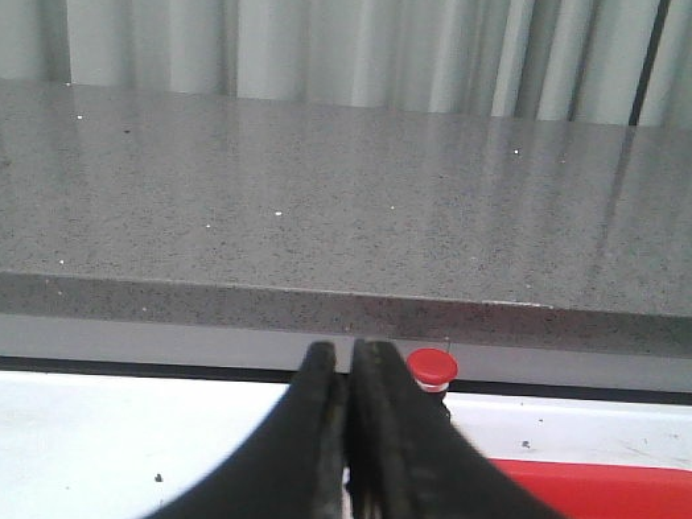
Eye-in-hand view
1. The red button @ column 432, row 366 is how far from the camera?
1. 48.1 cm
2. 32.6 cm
1
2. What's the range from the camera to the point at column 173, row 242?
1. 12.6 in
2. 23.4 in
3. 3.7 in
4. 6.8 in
2
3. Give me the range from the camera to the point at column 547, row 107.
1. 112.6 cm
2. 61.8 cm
1
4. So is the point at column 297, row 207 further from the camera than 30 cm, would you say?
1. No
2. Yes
2
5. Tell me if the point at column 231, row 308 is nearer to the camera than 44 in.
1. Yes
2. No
1
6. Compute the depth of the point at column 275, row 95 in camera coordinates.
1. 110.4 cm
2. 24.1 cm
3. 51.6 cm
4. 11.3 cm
1
